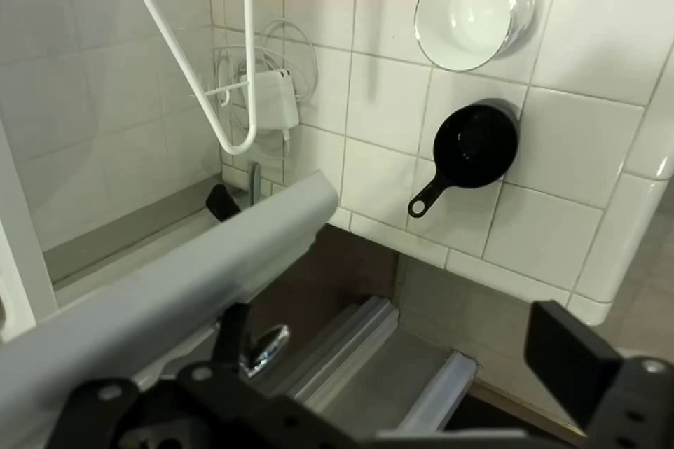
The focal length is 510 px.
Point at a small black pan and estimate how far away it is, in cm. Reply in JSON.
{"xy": [472, 146], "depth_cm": 60.0}
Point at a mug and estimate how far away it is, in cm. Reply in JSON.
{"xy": [468, 28], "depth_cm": 48.3}
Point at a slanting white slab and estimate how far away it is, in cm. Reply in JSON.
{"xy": [181, 288], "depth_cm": 13.5}
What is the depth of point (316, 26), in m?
0.673
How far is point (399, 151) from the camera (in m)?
0.682
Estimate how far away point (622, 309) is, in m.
1.588
